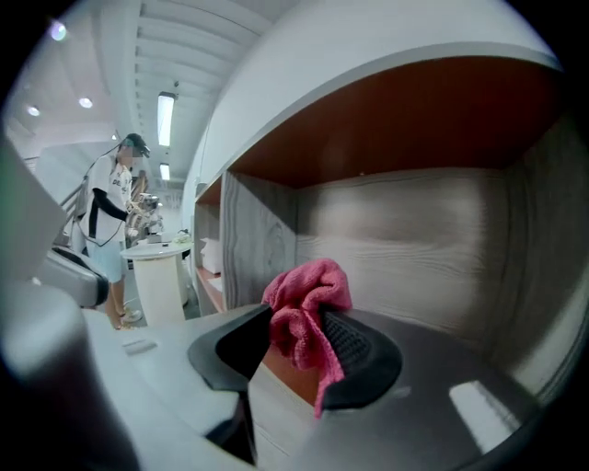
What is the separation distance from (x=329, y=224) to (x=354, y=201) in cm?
5.0

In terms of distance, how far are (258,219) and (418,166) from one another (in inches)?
8.44

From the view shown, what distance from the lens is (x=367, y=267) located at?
0.17 m

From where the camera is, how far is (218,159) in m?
0.68

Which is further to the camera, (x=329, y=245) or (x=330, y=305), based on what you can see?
(x=329, y=245)

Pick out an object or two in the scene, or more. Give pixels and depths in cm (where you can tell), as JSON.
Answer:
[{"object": "pink cloth", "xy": [306, 311], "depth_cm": 8.4}, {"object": "person", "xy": [110, 221]}]

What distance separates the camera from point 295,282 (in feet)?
0.33

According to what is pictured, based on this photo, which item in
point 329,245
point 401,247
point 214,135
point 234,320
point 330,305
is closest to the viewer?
point 234,320

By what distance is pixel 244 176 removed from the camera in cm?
17.5

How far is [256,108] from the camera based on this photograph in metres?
0.39

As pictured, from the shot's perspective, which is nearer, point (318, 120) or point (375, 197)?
point (318, 120)

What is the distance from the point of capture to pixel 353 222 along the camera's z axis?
18.1 cm

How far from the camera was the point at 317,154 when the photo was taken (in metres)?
0.12

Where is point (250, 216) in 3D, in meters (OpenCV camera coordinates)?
(-0.062, -0.024, 0.188)

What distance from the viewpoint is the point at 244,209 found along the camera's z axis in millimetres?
180

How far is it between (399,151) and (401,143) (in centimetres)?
1.4

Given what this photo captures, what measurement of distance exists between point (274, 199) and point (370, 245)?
0.510ft

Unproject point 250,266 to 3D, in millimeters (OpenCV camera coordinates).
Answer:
(-63, 47, 192)
